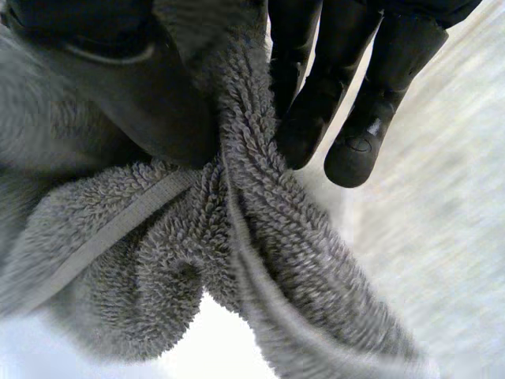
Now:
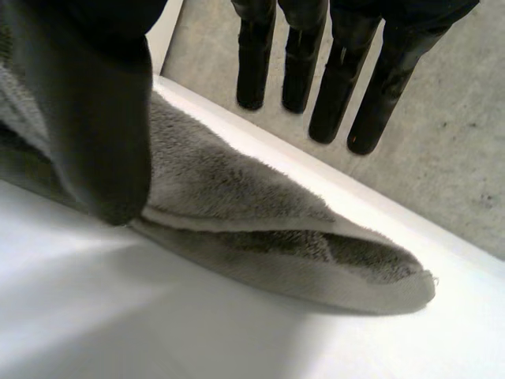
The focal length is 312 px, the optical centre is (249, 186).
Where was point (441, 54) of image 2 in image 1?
[327, 195]
